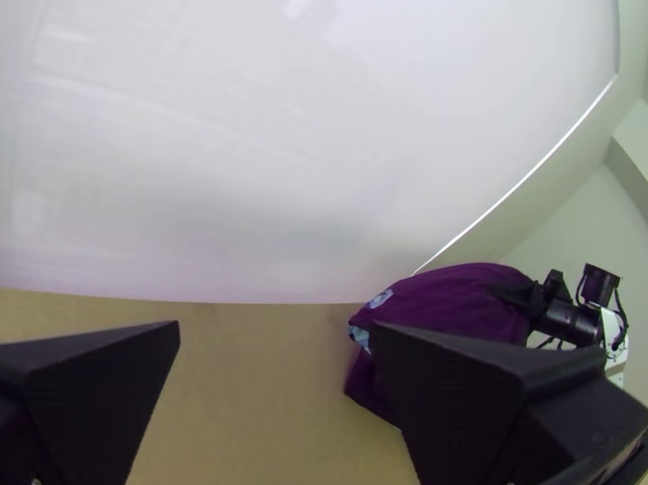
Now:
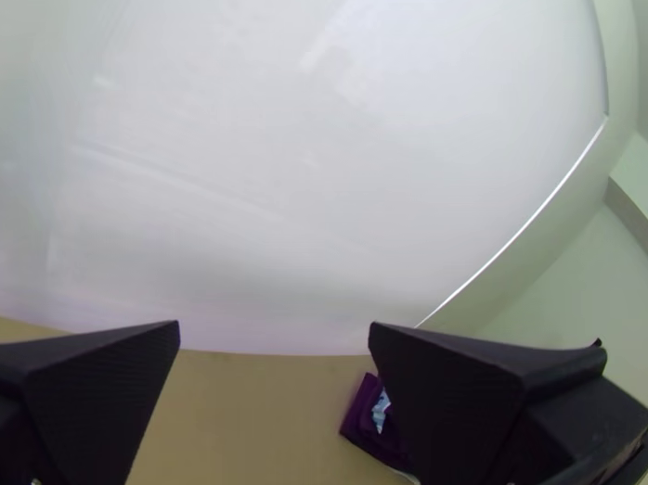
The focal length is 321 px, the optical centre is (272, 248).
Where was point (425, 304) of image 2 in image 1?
[423, 251]
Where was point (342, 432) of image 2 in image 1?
[346, 392]
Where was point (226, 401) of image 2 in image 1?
[217, 361]
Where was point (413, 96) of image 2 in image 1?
[428, 16]
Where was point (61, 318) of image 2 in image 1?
[31, 277]
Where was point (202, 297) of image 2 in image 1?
[186, 241]
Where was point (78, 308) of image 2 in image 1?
[47, 264]
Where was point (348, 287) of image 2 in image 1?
[348, 228]
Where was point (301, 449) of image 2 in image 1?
[302, 413]
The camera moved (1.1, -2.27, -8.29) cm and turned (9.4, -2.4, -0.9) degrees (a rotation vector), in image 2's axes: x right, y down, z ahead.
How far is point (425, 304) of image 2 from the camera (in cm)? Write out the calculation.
Match in image 1: (423, 251)
Lens distortion: too large to triangulate
Depth by eye ≈ 104.1 cm
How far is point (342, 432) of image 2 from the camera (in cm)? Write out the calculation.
Match in image 1: (346, 392)
Lens distortion: too large to triangulate
Depth by eye ≈ 60.3 cm
